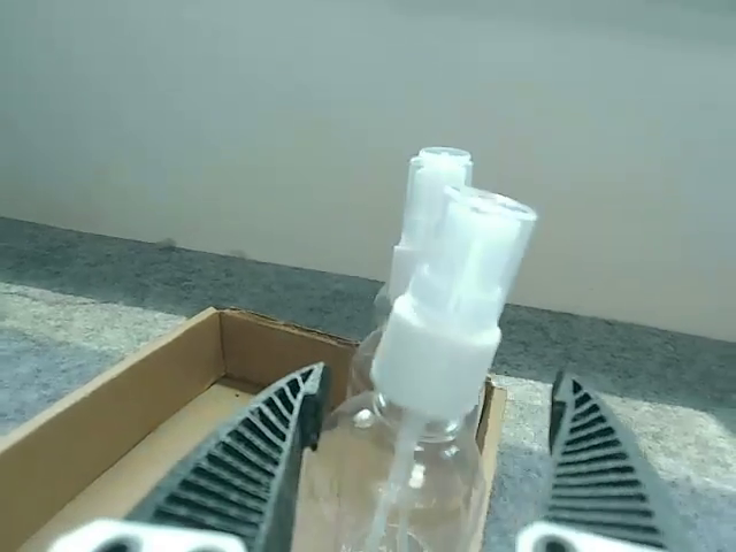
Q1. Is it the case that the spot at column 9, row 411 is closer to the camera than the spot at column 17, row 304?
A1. Yes.

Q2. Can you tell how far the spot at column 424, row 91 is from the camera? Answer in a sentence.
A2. From the lens, the spot at column 424, row 91 is about 15 in away.

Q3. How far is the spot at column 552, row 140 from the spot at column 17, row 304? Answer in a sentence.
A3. A string stretched from the spot at column 552, row 140 to the spot at column 17, row 304 would measure 15 in.

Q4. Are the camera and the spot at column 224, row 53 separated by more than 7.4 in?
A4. Yes.

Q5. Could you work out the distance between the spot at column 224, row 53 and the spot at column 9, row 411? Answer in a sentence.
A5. From the spot at column 224, row 53 to the spot at column 9, row 411 it is 11 in.

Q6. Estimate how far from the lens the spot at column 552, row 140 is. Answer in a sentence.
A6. The distance from the camera to the spot at column 552, row 140 is 14 in.

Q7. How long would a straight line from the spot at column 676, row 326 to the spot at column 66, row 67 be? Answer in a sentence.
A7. Between the spot at column 676, row 326 and the spot at column 66, row 67, the distance is 20 in.

